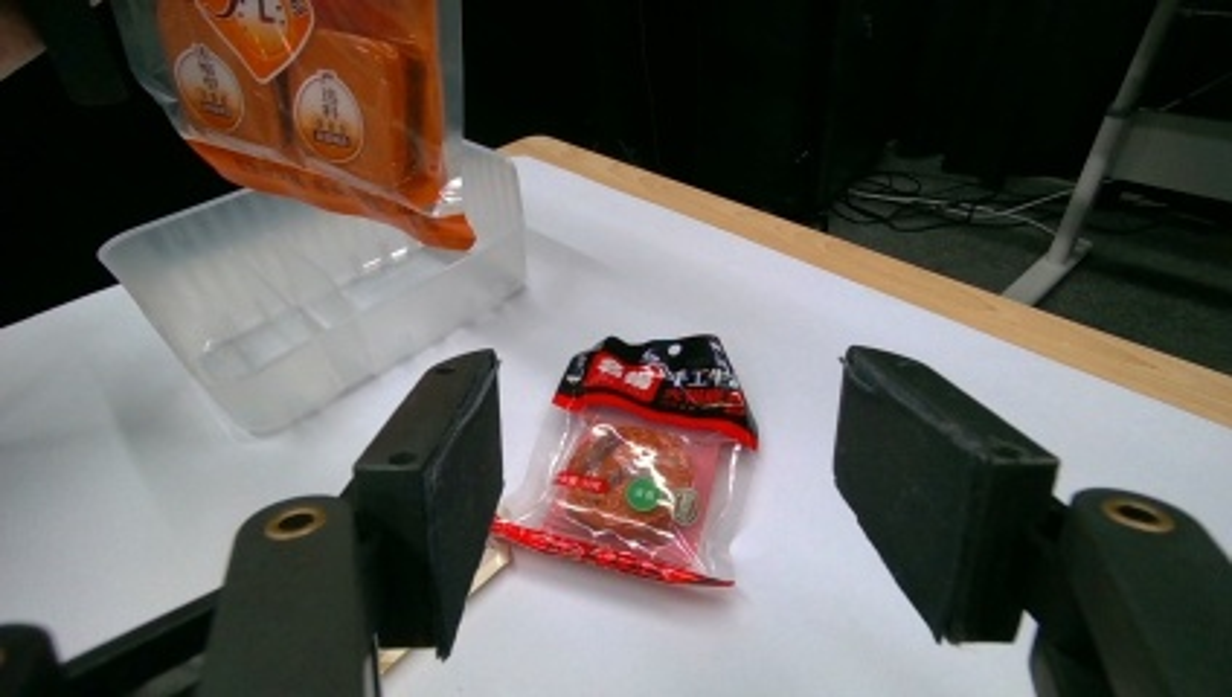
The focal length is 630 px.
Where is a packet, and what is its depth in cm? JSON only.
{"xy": [623, 503], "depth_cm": 29.0}
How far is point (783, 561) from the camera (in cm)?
28.4
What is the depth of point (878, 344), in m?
0.39
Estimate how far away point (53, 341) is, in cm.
46.6
